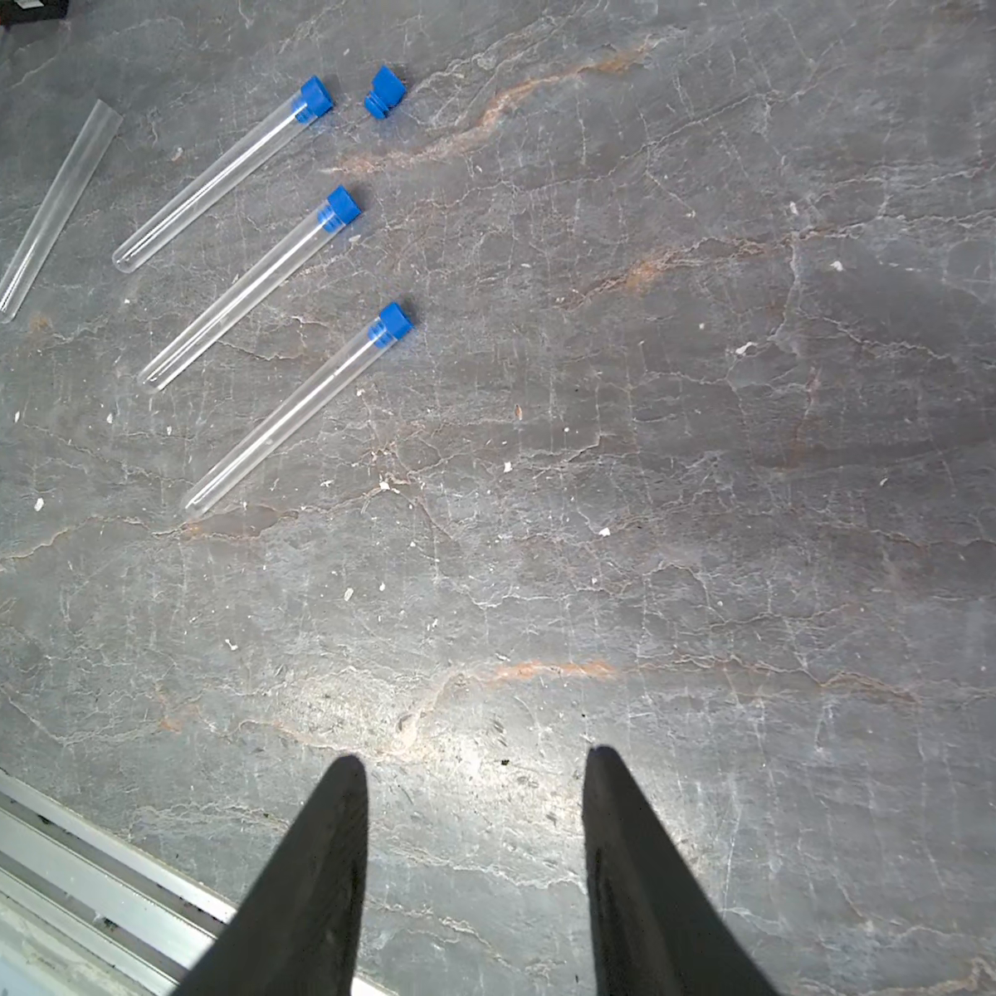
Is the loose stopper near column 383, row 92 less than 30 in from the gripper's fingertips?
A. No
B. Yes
B
